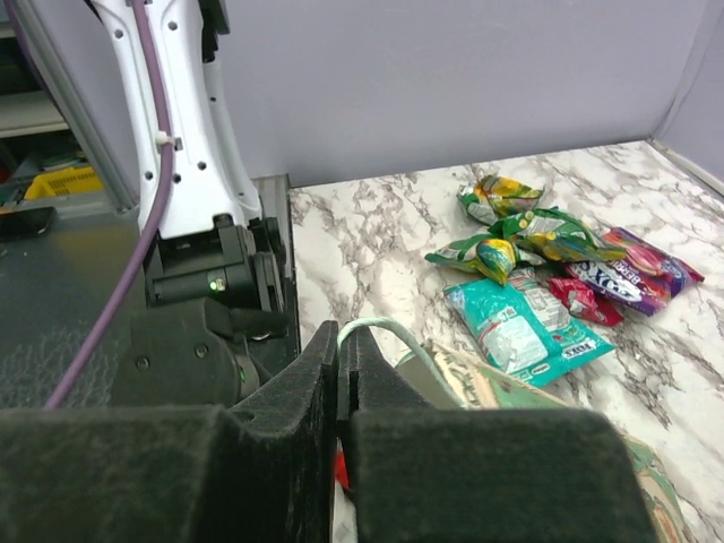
Which is at a greater distance from the camera, the spot at pixel (623,96) or the spot at pixel (518,277)?
A. the spot at pixel (518,277)
B. the spot at pixel (623,96)
=> B
60 in — is the spot at pixel (675,229) closer than that to the camera?
A. No
B. Yes
=> B
Is it the case that the spot at pixel (147,242) is closer to the camera than the spot at pixel (510,66)?
A. No
B. Yes
=> B
The spot at pixel (672,390) closer than the spot at pixel (199,132)?
A. No
B. Yes
=> A
distance from the spot at pixel (518,277) to the spot at pixel (672,390)?
A. 37.5 in
B. 8.2 in
C. 17.5 in
D. 80.3 in
=> B
How far apart are the spot at pixel (675,229) and the spot at pixel (199,132) in real space, point to point?
A. 15.4 in
B. 50.5 in
C. 8.5 in
D. 27.9 in
=> D
